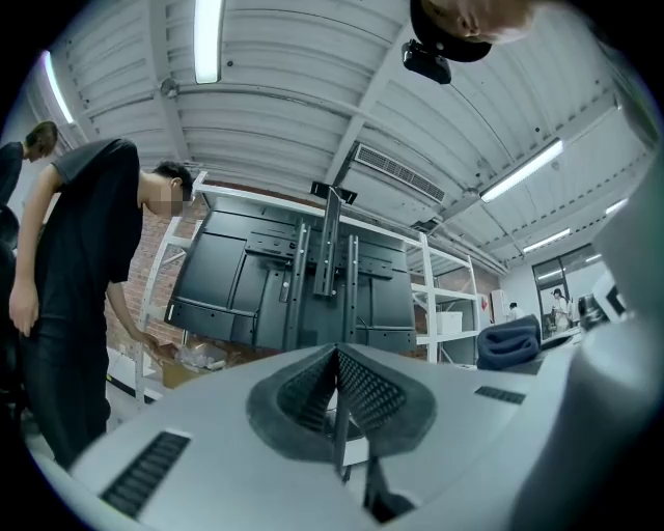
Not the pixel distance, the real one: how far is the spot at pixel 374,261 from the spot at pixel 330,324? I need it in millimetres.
Measured point to point, the spot at pixel 374,261 and the spot at pixel 330,324 are 342 millimeters apart.
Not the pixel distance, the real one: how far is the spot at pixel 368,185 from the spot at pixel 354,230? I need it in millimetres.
Measured point to point, the spot at pixel 368,185 and the spot at pixel 354,230 are 1089 millimeters apart.
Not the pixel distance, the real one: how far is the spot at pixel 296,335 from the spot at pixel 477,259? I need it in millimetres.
Measured point to point, the spot at pixel 296,335 and the spot at pixel 477,259 are 3980 millimeters apart.
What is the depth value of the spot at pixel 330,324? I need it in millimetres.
The camera sees the spot at pixel 330,324 at a depth of 599 millimeters.
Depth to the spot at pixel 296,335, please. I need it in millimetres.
Relative to the camera, the spot at pixel 296,335 sits at a depth of 477 millimeters.
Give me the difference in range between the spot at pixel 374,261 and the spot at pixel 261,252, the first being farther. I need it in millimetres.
The distance from the camera to the spot at pixel 374,261 exceeds that to the spot at pixel 261,252 by 133 millimeters.
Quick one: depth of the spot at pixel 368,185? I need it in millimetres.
Measured from the camera, the spot at pixel 368,185 is 1645 millimeters away.
